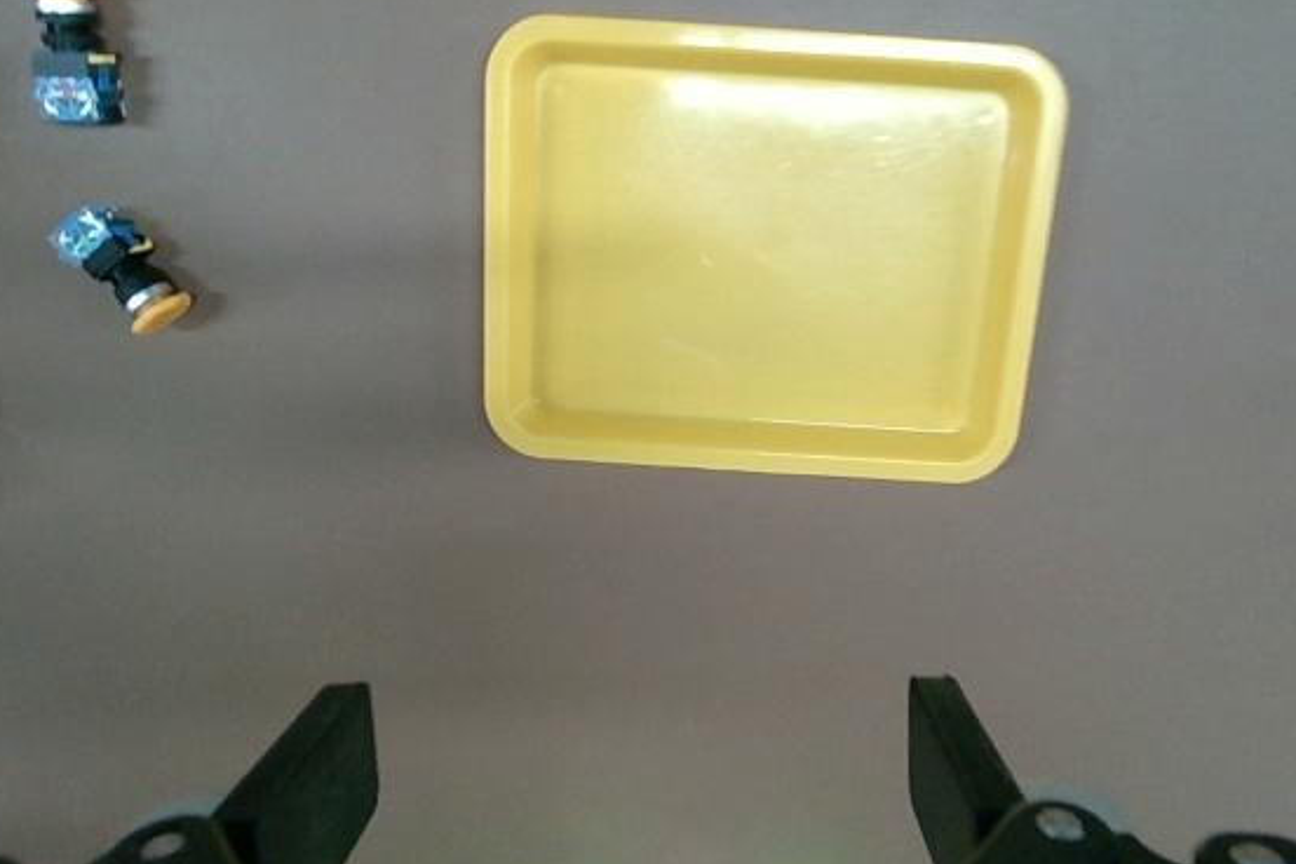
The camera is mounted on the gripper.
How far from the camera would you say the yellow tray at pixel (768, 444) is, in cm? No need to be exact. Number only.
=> 57
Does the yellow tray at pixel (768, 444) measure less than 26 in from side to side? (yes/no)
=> Yes.
